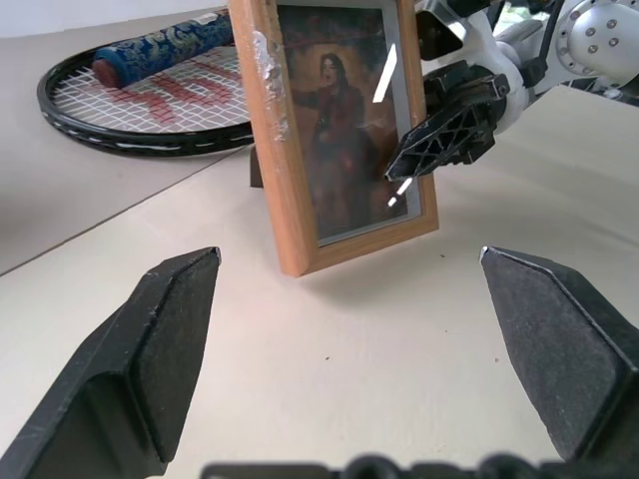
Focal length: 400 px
Would you say pixel 610,360 or pixel 468,143 is farther from the camera?
[1] pixel 468,143
[2] pixel 610,360
Answer: [1]
Would you say pixel 139,57 or pixel 84,235 is farther from the camera?
[1] pixel 139,57
[2] pixel 84,235
Answer: [1]
Would you say pixel 372,104 or pixel 599,244 is farther from the camera?
[1] pixel 372,104
[2] pixel 599,244
Answer: [2]
depth from camera for pixel 428,297
[1] 22.8 centimeters
[2] 46.6 centimeters
[3] 95.0 centimeters
[4] 11.2 centimeters
Answer: [1]
Q: distance between pixel 139,57 and pixel 428,297?
[1] 9.9 centimeters
[2] 30.0 centimeters
[3] 17.2 centimeters
[4] 52.4 centimeters
Answer: [2]
